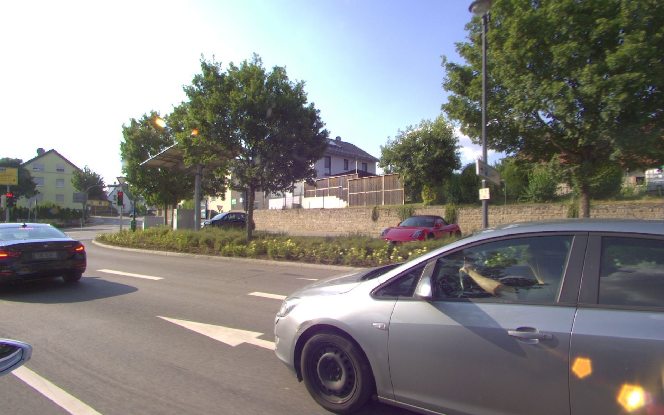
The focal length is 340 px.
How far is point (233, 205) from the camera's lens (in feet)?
186

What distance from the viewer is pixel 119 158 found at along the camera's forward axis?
19.7m

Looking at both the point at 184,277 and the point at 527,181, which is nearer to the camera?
the point at 184,277

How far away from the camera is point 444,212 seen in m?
22.1

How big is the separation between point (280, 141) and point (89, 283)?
7.54m

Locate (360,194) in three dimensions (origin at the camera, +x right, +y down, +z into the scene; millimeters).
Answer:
(2512, -1645, 30814)

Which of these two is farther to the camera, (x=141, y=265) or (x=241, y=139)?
(x=241, y=139)

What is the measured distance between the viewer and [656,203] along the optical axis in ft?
49.1

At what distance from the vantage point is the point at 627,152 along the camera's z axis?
828 cm

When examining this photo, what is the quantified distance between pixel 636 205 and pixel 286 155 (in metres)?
15.6

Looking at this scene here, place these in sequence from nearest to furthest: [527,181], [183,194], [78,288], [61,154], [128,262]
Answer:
1. [78,288]
2. [128,262]
3. [527,181]
4. [183,194]
5. [61,154]

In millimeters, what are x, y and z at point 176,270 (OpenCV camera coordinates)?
(-4487, 1553, 9751)

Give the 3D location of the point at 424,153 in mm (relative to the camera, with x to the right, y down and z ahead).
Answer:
(6959, -4376, 25700)

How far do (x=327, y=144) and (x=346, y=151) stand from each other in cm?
3079

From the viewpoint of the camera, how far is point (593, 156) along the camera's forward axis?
369 inches

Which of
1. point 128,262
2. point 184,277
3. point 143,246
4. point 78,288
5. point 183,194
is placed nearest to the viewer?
point 78,288

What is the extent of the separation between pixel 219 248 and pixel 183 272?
12.1ft

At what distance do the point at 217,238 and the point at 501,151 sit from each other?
11367mm

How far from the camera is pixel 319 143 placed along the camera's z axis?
14966 mm

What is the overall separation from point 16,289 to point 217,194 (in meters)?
15.7

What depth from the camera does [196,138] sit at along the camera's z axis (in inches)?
579

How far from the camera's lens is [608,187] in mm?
16900
